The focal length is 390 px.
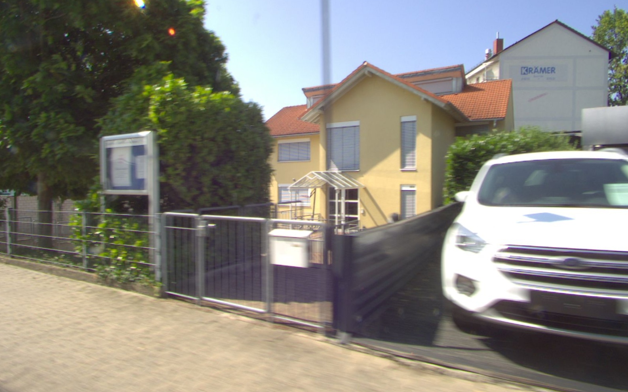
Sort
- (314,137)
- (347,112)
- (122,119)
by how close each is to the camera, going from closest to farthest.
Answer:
(122,119) < (347,112) < (314,137)

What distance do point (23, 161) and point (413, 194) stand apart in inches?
621

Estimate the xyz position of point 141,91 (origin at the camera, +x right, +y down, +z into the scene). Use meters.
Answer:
(-2.48, -1.45, 5.46)

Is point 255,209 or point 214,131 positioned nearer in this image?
point 214,131

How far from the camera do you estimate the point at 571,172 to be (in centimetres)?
420

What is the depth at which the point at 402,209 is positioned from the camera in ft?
63.1

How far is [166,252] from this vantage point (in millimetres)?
4833

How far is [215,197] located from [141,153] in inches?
48.4

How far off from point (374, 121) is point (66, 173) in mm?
15106

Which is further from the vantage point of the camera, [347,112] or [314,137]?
[314,137]

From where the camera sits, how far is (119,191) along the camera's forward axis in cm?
521

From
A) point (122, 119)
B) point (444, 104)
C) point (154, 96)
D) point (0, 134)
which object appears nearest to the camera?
point (154, 96)

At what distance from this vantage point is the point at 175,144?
17.1 feet

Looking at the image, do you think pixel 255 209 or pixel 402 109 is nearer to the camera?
pixel 255 209

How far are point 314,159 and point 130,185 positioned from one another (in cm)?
2343

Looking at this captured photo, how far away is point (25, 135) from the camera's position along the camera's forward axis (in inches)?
258

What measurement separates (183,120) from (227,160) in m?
1.12

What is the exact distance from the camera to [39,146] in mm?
6623

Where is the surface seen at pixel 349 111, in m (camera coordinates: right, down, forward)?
(1.85, -4.24, 20.32)

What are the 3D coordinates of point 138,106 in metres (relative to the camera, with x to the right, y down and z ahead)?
(-2.44, -1.19, 5.26)

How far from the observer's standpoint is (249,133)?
21.0ft

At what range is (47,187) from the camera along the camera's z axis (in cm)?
760

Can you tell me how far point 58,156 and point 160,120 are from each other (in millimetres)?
2402
